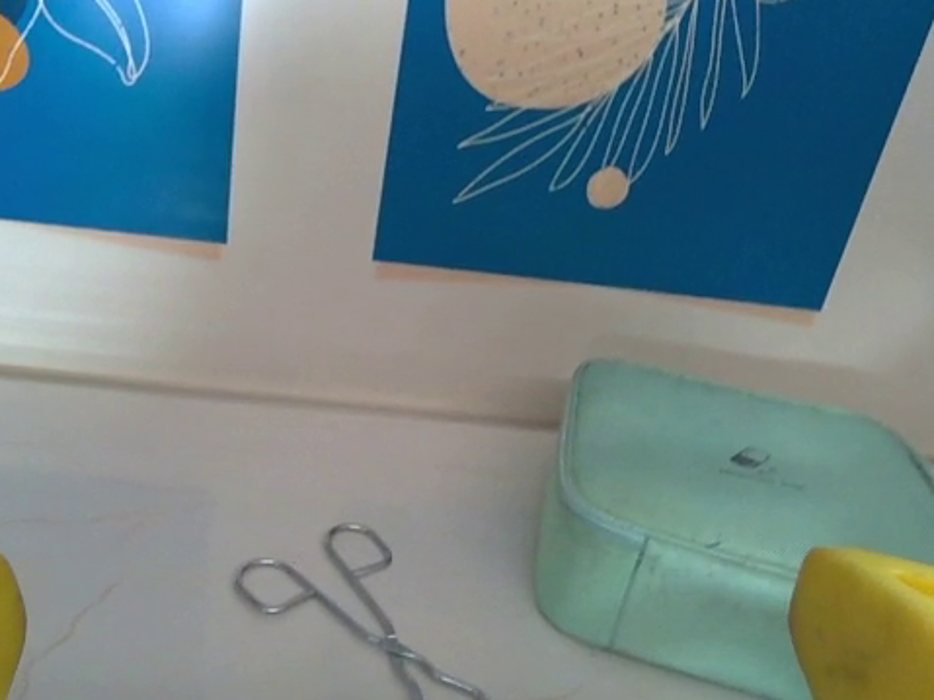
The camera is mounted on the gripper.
### Q: lateral offset of the pale green zip case located at 693,492 from the end effector's fingertips. Answer in mm.
right 179

### In the approach direction, what's the distance between the fingertips and the pale green zip case located at 693,492? Answer in mm.
302

